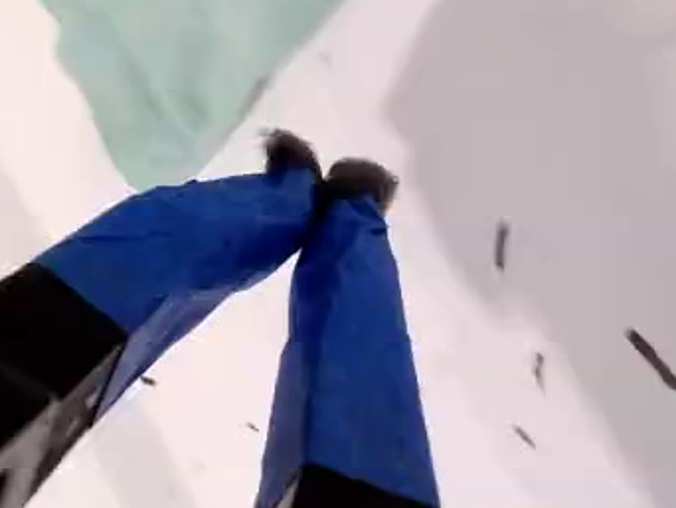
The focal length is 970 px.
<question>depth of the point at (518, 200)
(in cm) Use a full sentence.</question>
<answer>From the lens, the point at (518, 200) is about 22.4 cm away.</answer>
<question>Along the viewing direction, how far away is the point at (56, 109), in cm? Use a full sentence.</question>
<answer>The point at (56, 109) is at a depth of 33.7 cm.</answer>
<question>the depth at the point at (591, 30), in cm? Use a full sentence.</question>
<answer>Looking through the camera, the point at (591, 30) is about 20.5 cm away.</answer>
